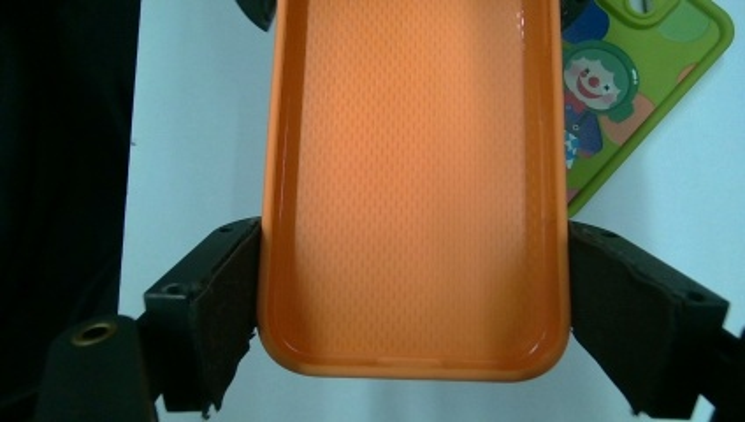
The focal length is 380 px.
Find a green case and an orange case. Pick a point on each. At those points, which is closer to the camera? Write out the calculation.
Green case: pixel (640, 55), depth ≈ 19.1 cm
Orange case: pixel (412, 285), depth ≈ 9.0 cm
Depths: 9.0 < 19.1
Closer: orange case
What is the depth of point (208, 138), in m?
0.188
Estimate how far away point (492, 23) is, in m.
0.099
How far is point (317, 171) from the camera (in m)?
0.093
